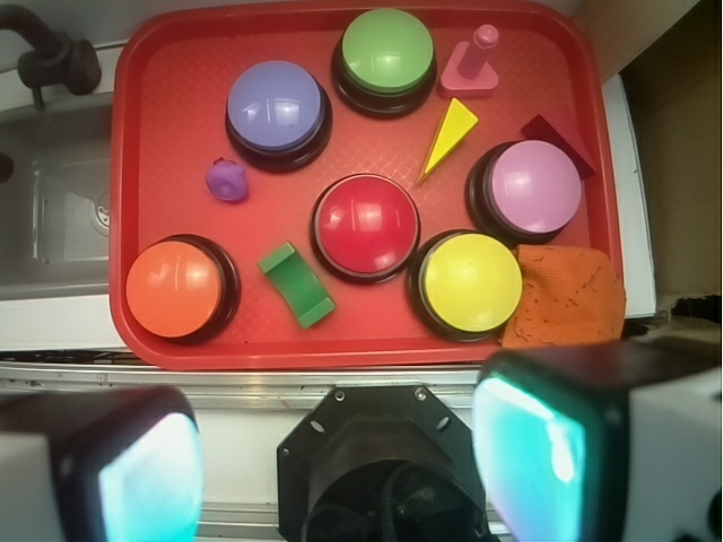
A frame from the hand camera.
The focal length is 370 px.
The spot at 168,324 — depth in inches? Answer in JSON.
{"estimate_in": 10.9}
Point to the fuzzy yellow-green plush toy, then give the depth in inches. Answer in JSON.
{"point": null, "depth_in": null}
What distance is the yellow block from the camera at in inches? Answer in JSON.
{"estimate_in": 10.9}
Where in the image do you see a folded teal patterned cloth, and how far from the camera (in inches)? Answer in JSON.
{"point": null, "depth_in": null}
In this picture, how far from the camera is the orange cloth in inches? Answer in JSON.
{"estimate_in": 10.6}
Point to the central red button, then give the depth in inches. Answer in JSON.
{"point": [366, 226], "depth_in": 10.9}
